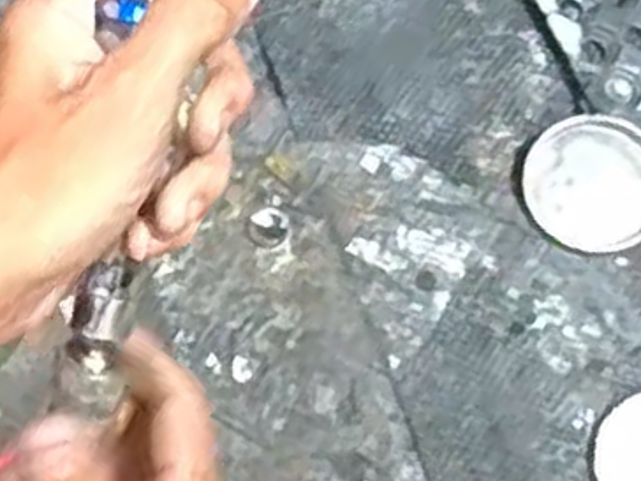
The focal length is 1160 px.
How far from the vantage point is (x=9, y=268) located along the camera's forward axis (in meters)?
0.30

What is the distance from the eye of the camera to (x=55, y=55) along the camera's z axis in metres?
0.31

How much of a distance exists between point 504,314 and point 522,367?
1.45 inches

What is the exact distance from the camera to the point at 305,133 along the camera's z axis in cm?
85.4

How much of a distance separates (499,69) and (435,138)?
0.254 ft

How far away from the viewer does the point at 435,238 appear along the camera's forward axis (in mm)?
847

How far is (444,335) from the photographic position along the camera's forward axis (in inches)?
32.81

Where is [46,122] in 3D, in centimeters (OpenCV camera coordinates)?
(-7.3, -3.1, 30.3)

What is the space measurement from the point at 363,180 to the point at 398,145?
0.04 m

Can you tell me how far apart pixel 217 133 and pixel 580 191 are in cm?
57.1

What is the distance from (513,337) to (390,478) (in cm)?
13.1

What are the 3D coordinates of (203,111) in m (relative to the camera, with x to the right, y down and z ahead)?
(-0.034, -0.038, 0.337)

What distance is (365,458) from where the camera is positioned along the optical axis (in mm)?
806

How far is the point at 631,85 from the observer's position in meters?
0.89

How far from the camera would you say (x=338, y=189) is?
84.8 centimetres

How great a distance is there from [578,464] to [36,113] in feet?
1.99

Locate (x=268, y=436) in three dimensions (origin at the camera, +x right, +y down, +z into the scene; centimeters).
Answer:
(-3.7, 13.1, 80.0)

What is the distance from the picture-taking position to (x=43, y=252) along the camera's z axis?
0.30 meters
